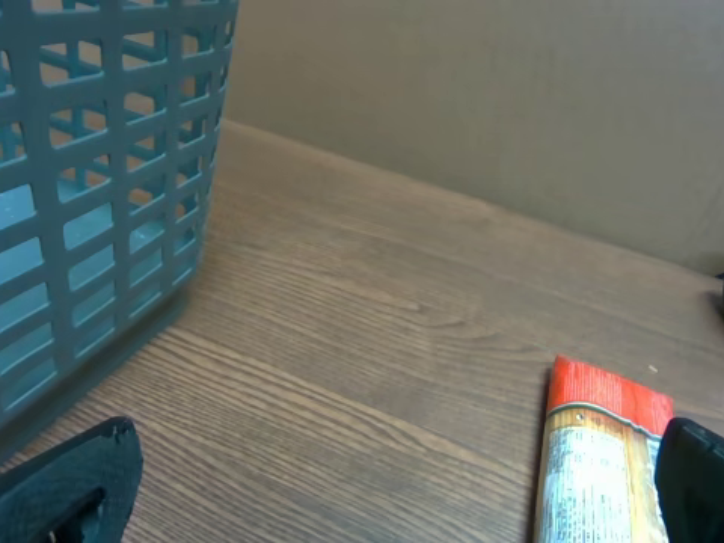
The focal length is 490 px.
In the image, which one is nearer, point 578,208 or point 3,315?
point 3,315

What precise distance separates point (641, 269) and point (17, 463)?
1.885ft

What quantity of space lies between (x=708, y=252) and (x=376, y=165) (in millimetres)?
420

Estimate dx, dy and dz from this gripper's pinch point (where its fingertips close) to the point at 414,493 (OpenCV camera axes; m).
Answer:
(0.024, 0.089, 0.173)

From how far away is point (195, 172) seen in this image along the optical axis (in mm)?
284

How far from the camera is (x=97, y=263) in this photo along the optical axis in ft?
0.80

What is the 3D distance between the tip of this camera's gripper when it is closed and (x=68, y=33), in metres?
0.17

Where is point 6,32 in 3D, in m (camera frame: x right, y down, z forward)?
(-0.105, -0.071, 0.151)

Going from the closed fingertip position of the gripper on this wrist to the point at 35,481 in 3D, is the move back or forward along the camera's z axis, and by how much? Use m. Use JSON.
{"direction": "back", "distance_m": 0.021}

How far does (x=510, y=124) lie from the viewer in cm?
57.2

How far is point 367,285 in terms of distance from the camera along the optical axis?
420mm

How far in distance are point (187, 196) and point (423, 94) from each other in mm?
402

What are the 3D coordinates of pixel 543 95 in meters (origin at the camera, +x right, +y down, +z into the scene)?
(0.207, -0.200, 0.544)

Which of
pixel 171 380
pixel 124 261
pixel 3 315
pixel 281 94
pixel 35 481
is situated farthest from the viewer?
pixel 281 94

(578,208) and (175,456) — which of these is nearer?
(175,456)

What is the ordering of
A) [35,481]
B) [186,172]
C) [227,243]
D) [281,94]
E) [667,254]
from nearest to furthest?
[35,481]
[186,172]
[227,243]
[667,254]
[281,94]

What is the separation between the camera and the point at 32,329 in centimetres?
21.0

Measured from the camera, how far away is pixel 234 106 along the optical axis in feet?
2.33

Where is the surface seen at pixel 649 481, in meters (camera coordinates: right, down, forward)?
(0.051, 0.037, 0.083)

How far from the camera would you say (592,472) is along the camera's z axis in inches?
10.07

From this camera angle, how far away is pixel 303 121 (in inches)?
26.67

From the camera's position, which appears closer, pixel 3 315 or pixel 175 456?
pixel 3 315

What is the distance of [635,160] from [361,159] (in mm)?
339

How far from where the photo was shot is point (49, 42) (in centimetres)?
16.3

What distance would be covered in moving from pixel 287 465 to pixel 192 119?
19.3 centimetres

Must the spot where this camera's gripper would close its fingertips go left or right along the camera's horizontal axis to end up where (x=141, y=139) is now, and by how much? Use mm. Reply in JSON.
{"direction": "left", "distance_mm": 102}

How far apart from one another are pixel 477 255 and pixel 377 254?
0.351 feet
